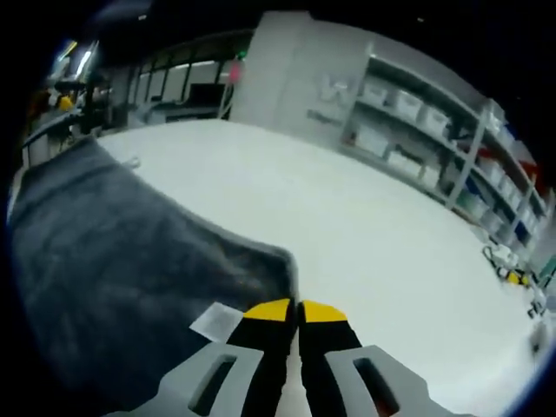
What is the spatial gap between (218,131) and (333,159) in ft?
1.46

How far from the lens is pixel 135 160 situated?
0.26 metres

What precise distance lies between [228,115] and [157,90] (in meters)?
3.18

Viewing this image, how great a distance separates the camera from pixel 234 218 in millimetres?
205

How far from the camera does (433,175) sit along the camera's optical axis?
67.08 inches

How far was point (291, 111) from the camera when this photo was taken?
2.26 m

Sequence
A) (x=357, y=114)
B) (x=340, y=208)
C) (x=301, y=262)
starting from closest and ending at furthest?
(x=301, y=262)
(x=340, y=208)
(x=357, y=114)

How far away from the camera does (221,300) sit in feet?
0.39

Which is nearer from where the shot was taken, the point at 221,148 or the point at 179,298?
the point at 179,298

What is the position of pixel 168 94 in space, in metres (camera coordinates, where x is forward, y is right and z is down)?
(3.052, -3.008, -3.029)

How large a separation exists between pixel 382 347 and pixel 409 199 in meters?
0.57

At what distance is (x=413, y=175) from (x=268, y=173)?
2138 mm

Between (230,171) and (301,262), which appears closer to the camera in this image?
(301,262)

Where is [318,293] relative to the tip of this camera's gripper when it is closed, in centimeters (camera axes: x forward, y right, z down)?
(2.0, 1.3, 1.0)

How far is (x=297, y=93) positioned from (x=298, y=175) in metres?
2.36

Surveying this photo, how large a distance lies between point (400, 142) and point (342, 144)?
967 millimetres

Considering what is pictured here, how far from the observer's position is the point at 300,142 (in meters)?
0.78

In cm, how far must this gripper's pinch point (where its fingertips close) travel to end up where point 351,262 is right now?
8.7

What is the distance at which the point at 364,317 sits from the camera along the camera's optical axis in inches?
5.30

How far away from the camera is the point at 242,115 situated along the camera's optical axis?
7.743 feet

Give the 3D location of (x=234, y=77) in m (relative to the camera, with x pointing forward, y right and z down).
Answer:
(1.972, -0.772, -1.957)

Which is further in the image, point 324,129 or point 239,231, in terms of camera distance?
point 324,129

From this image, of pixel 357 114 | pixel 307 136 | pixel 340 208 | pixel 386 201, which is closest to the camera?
pixel 340 208

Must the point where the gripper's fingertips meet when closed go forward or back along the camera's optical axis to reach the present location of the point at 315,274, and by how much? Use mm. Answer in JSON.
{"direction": "forward", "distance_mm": 40}

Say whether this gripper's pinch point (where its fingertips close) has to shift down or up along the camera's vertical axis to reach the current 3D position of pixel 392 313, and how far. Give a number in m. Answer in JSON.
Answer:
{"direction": "down", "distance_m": 0.039}

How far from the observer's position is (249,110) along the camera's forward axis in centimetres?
231.4

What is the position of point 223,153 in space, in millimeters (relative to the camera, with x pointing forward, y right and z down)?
(397, -155, -149)
